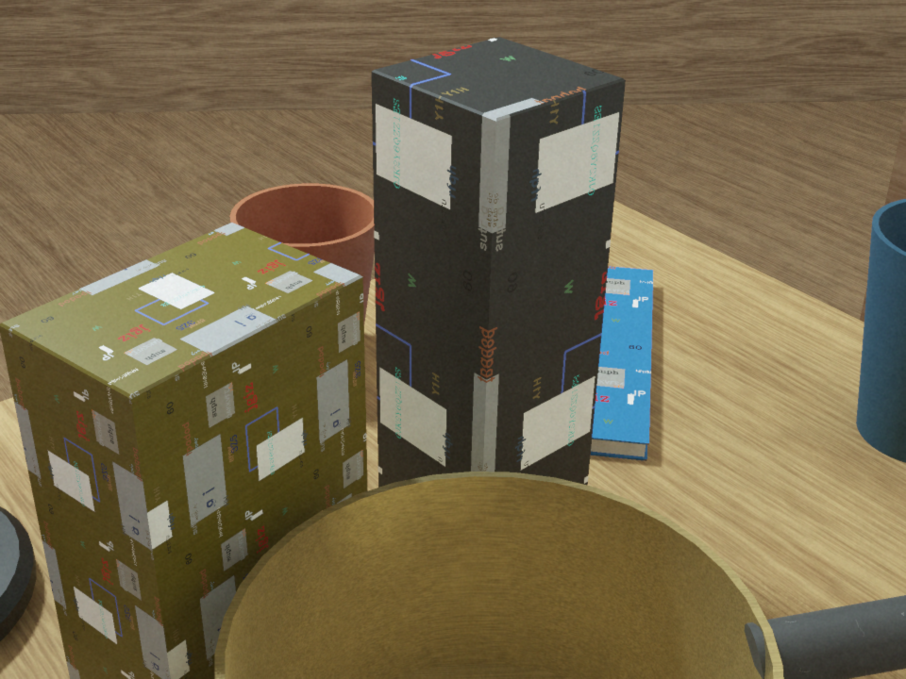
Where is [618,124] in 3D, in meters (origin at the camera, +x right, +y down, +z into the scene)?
(0.063, -0.082, 0.461)

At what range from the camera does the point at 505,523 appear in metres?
0.449

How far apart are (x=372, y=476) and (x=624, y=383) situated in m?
0.149

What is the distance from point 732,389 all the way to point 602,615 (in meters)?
0.245

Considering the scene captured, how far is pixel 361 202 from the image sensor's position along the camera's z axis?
2.204 ft

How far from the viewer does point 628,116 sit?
366.6 centimetres

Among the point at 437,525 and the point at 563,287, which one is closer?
the point at 437,525

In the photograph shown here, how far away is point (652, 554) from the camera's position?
0.427m

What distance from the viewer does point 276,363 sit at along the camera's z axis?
0.396 m

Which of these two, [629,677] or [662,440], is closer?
[629,677]

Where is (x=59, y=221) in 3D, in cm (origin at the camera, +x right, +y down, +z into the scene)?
(-96.2, -29.0, 297.1)

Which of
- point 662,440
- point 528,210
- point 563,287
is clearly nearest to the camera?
point 528,210

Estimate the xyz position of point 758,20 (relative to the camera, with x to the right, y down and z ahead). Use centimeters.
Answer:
(91.8, -96.1, 365.4)

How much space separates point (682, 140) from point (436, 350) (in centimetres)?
314.9

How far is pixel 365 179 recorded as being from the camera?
3.222 meters

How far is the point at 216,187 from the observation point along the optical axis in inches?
124.52

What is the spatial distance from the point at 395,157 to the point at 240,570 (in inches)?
6.45

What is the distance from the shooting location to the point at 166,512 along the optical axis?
378 mm

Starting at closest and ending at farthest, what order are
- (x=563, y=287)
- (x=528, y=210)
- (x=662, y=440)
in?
(x=528, y=210) < (x=563, y=287) < (x=662, y=440)

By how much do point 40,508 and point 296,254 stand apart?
0.125m

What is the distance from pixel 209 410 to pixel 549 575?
0.500 feet

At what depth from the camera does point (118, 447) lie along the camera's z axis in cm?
36.6
